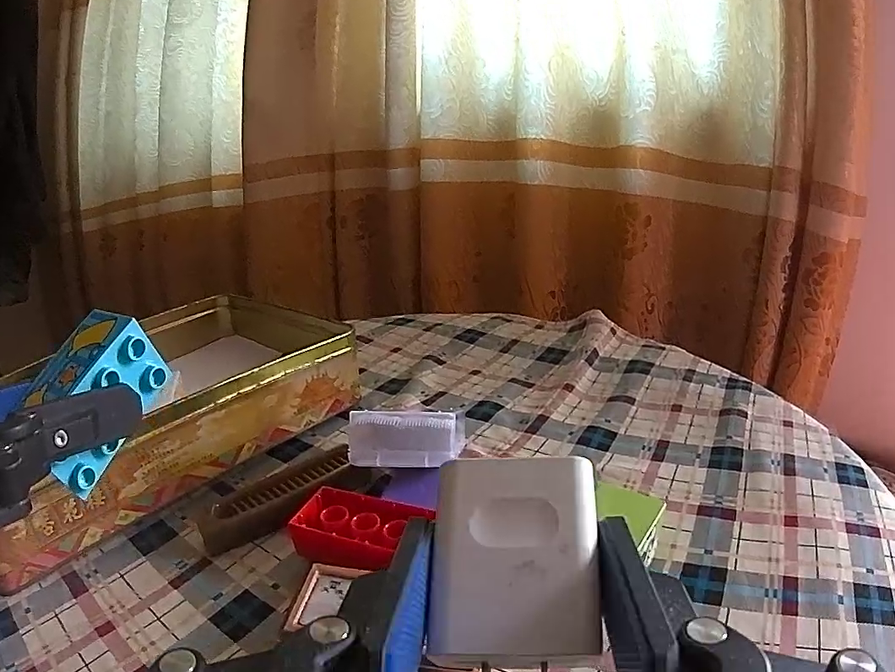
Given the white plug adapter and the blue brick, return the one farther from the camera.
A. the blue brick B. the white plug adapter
A
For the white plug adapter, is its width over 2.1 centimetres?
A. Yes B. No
A
